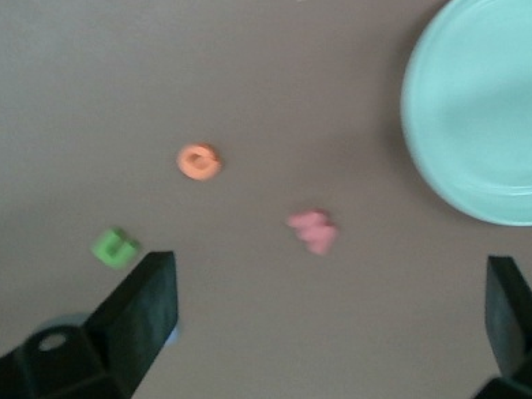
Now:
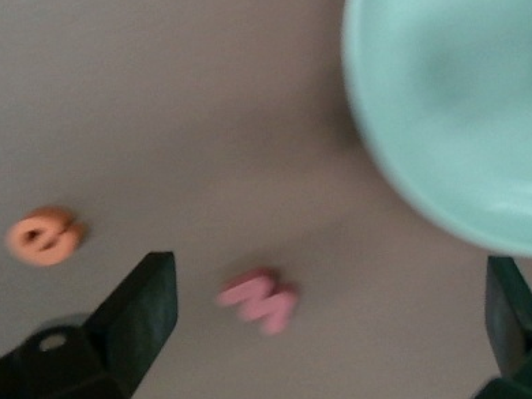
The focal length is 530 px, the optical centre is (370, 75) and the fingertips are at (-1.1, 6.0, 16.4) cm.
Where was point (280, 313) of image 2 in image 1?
[326, 239]
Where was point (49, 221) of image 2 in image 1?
[207, 151]
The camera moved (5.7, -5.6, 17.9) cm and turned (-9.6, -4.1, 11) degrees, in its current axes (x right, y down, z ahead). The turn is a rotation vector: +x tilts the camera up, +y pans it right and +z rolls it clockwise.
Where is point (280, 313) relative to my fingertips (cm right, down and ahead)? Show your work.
Same point in image 1: (326, 239)
Lens distortion: small
With the camera's turn undone = (326, 239) rotated by (9.6, 4.1, -11) degrees = (387, 148)
Parallax in y = 148 - 313 = -165 px
Pixels from centre = 148 - 75 = 73 px
Depth = (focal length × move down - pixels from centre × move ahead) / parallax = (530 × (-5.6) - 73 × 17.9) / (-165) = (-2968 - 1306.7) / (-165) = -4274.7 / (-165) = 25.9 cm
Right of the camera ≈ -4.4 cm
Down from the camera ≈ 11.8 cm
From the fingertips = (right, down, depth) - fingertips = (-4.4, 11.8, 25.9) - (-1.1, 6.0, 16.4) = (-3.3, 5.8, 9.5) cm
Would closing now pinch that exact spot? no
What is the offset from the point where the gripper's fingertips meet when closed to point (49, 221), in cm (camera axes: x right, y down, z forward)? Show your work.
Same point in image 1: (207, 151)
Lens distortion: small
With the camera's turn undone = (207, 151) rotated by (9.6, 4.1, -11) degrees = (258, 87)
Parallax in x = 258 - 49 = 209 px
Pixels from centre = 258 - 370 = -112 px
Depth = (focal length × move right - pixels from centre × move ahead) / parallax = (530 × 5.7 - (-112) × 17.9) / 209 = (3021 - (-2004.8)) / 209 = 5025.8 / 209 = 24.0 cm
Right of the camera ≈ -14.7 cm
Down from the camera ≈ 6.7 cm
From the fingertips = (right, down, depth) - fingertips = (-14.7, 6.7, 24.0) - (-1.1, 6.0, 16.4) = (-13.6, 0.7, 7.6) cm
Would closing now pinch that exact spot? no
